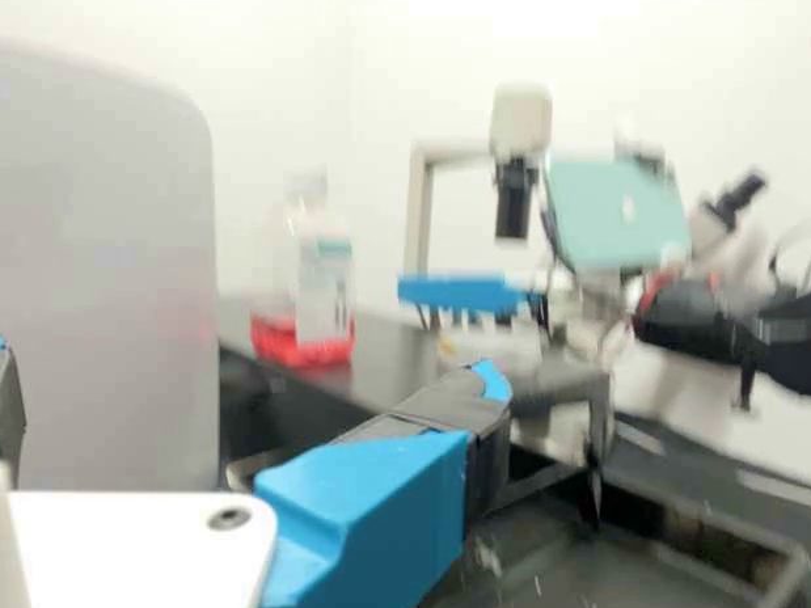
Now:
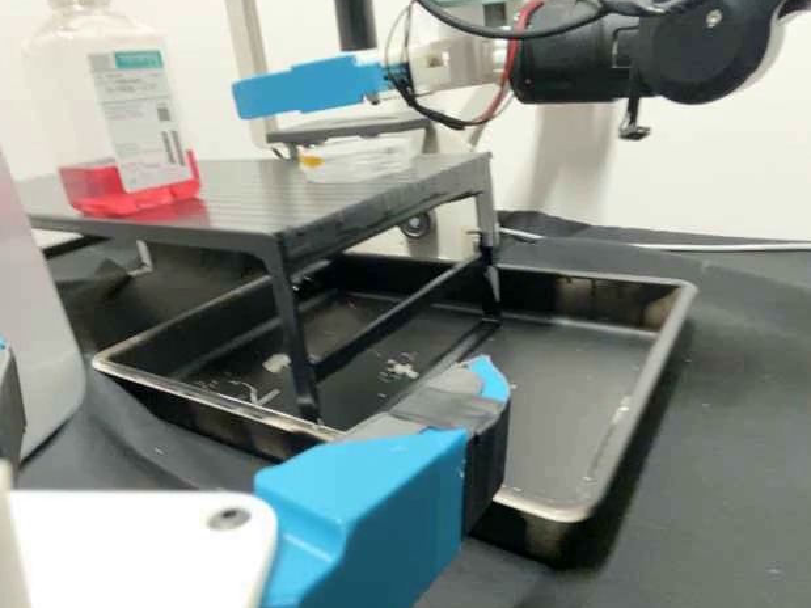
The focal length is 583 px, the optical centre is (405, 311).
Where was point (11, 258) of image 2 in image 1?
[196, 377]
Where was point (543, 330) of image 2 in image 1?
[639, 559]
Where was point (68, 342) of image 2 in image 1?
[213, 453]
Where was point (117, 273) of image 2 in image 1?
[260, 388]
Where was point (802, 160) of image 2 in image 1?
out of view
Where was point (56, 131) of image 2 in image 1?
[260, 289]
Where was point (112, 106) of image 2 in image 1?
[305, 281]
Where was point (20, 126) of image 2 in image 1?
[223, 251]
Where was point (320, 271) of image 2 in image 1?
hidden
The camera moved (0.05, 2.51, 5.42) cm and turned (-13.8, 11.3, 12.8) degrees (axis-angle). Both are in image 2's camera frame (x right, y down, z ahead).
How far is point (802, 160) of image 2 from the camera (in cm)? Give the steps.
Match in image 1: out of view, so can't triangulate
Estimated depth ≈ 61.8 cm
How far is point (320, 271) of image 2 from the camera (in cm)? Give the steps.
Match in image 1: hidden, so can't triangulate
Estimated depth ≈ 63.5 cm
